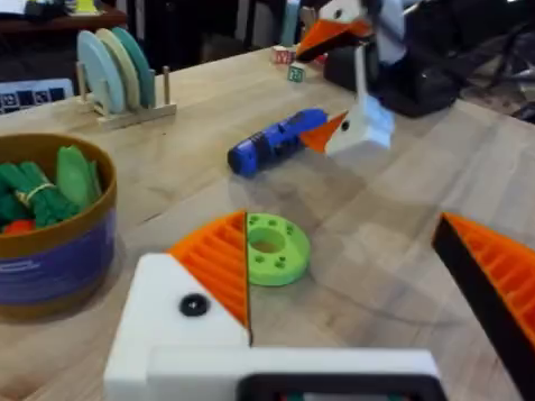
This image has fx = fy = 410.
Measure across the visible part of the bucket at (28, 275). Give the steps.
Physical span ≈ 15.1 cm
Edges: (12, 135), (12, 317)
Span in the image = 317 - 135 = 182 px
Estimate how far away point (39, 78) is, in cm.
145.0
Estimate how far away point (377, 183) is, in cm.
55.3
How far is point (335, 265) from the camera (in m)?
0.415
